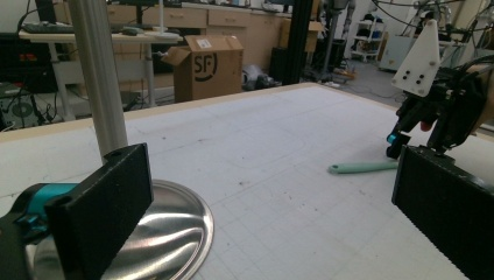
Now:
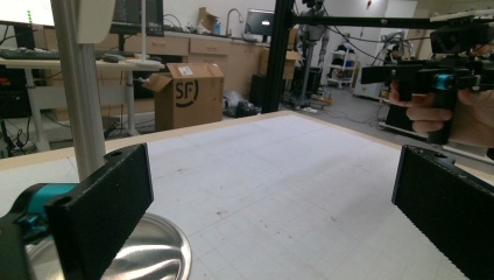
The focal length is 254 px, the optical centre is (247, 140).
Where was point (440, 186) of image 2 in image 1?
on the gripper
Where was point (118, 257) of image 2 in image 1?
[140, 224]
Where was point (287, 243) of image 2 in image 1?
[312, 215]
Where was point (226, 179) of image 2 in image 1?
[248, 149]
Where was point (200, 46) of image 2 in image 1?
[219, 17]
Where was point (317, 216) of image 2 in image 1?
[344, 189]
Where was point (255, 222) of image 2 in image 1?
[279, 193]
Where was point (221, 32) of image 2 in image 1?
[240, 2]
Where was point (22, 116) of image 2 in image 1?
[49, 91]
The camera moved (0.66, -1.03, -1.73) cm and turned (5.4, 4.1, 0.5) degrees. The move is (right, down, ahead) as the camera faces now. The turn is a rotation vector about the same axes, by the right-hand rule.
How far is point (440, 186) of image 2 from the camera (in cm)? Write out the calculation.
In image 1: it moves with the camera, so can't triangulate
Estimated depth ≈ 6.5 cm
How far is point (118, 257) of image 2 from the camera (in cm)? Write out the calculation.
In image 1: (140, 224)
Lens distortion: small
Corrected for the turn = (140, 224) rotated by (-5.4, -4.1, -0.5) degrees = (114, 256)
Disparity in x = 114 - 118 = -4 px, too small to triangulate
Estimated depth ≈ 22.6 cm
